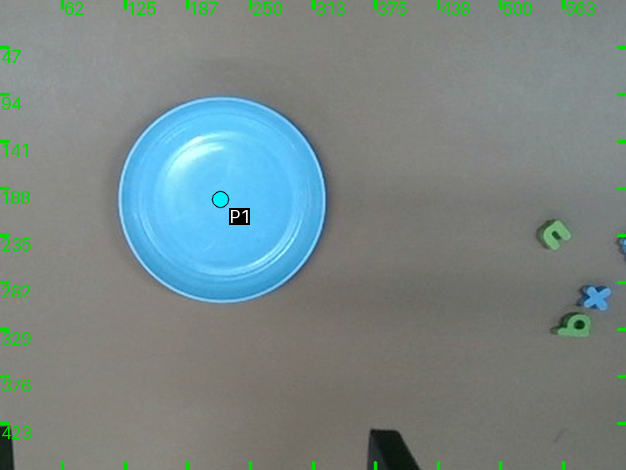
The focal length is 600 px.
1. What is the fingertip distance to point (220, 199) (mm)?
approx 446 mm
